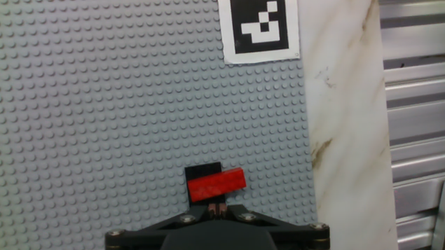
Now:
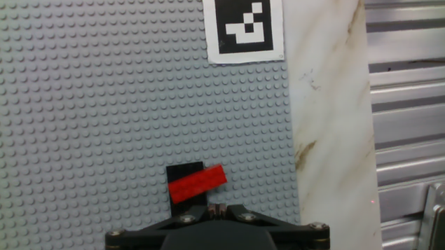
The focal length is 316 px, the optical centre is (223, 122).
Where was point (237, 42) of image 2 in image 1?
[253, 41]
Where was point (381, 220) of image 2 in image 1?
[396, 217]
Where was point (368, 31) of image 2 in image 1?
[382, 27]
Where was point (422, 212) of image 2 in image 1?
[437, 208]
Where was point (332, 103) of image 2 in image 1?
[347, 101]
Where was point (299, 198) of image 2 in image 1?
[316, 197]
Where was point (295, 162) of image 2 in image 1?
[311, 161]
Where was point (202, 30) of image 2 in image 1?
[218, 30]
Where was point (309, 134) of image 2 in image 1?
[325, 132]
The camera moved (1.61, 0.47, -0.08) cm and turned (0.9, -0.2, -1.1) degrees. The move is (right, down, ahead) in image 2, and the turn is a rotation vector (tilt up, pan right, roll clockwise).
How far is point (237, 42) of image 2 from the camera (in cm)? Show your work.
Same point in image 1: (253, 41)
Lens distortion: small
Without the rotation = (253, 41) rotated by (-0.9, 0.2, 1.1) degrees = (255, 47)
Disparity in x = 255 - 237 = 18 px
Pixels from centre = 255 - 223 = 32 px
Depth = (focal length * move right - pixels from centre * move ahead) / disparity = (316 * 1.61 - 32 * (-0.08)) / 18 = (508.76 - (-2.56)) / 18 = 511.32 / 18 = 28.4 cm
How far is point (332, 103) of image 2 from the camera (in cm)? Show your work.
Same point in image 1: (347, 101)
Lens distortion: small
Without the rotation = (347, 101) rotated by (-0.9, 0.2, 1.1) degrees = (349, 108)
Disparity in x = 349 - 332 = 17 px
Pixels from centre = 349 - 223 = 126 px
Depth = (focal length * move right - pixels from centre * move ahead) / disparity = (316 * 1.61 - 126 * (-0.08)) / 17 = (508.76 - (-10.08)) / 17 = 518.84 / 17 = 30.5 cm
